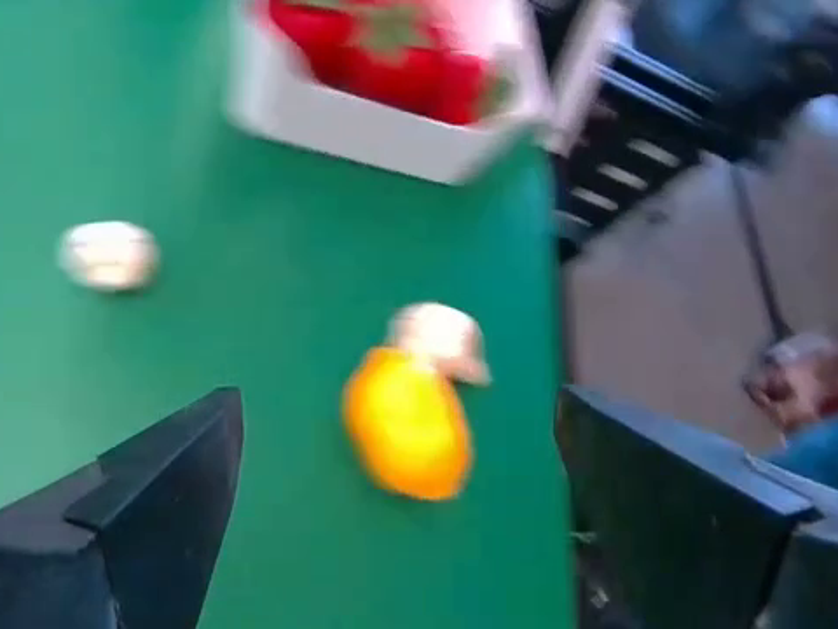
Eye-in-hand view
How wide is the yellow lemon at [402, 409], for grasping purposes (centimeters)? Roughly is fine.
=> 6 centimeters
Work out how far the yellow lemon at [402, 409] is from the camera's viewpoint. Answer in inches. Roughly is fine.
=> 11 inches
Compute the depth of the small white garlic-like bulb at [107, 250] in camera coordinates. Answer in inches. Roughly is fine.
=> 11 inches
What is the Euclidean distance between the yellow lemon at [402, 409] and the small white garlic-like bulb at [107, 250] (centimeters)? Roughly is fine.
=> 16 centimeters
